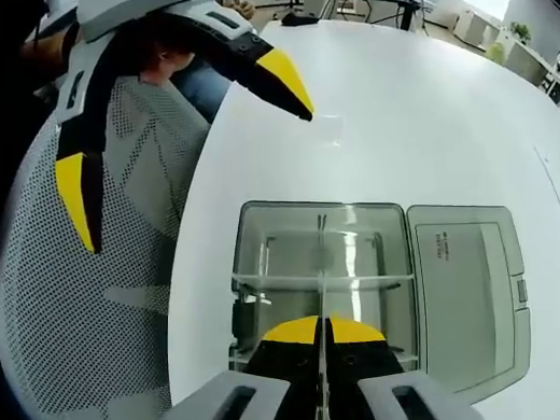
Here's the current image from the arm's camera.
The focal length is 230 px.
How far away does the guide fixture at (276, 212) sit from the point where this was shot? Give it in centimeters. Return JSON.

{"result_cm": 16.6}

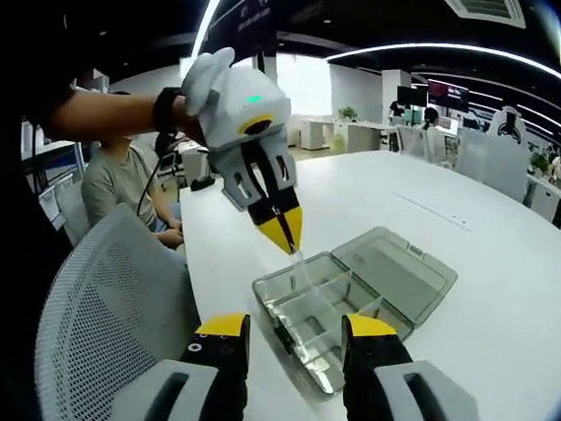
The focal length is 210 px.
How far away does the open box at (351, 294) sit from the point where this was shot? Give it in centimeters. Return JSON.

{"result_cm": 24.6}

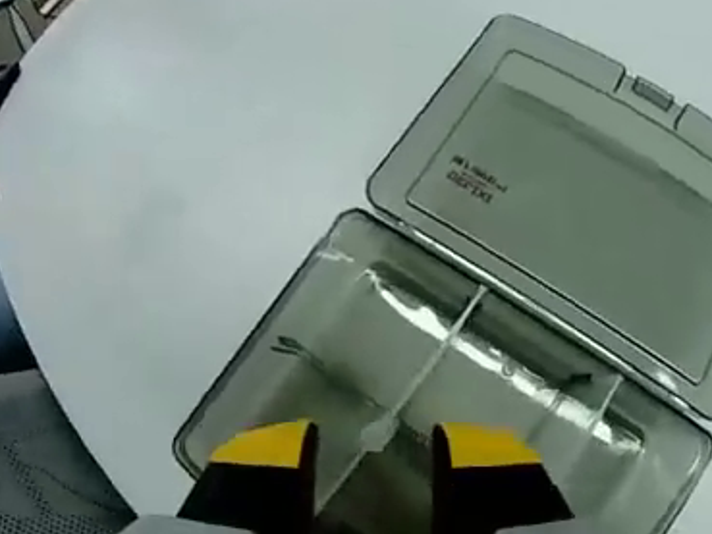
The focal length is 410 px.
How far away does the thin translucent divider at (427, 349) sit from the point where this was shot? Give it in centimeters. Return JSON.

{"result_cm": 16.9}

